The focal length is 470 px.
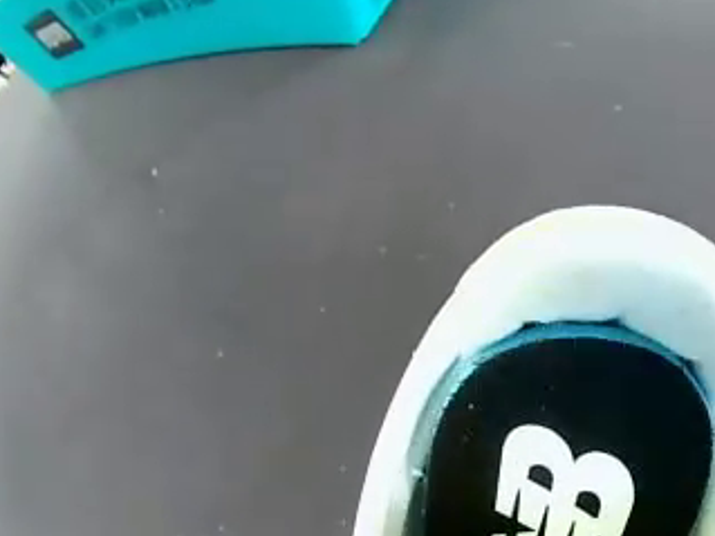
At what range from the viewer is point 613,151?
0.18m

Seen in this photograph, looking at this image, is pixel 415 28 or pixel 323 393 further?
pixel 415 28

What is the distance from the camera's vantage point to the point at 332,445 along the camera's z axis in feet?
0.58

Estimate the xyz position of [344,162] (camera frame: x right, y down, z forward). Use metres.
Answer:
(-0.009, -0.049, 0.219)

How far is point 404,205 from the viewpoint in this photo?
0.20 metres

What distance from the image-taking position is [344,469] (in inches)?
6.75

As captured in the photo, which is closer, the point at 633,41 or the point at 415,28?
the point at 633,41

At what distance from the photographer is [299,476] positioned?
17.7 centimetres

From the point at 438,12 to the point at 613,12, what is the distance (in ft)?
0.32

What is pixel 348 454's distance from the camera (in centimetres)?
17.3

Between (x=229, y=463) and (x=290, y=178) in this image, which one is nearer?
(x=229, y=463)

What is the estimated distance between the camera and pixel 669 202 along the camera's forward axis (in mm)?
167

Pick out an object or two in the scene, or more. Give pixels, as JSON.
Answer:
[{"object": "insole", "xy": [568, 445]}]

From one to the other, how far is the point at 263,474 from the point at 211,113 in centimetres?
19.9

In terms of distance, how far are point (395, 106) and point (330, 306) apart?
0.10 meters

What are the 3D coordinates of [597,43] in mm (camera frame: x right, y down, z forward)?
(109, -126, 207)

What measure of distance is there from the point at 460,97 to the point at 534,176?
5.7 cm

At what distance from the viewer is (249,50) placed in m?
0.28
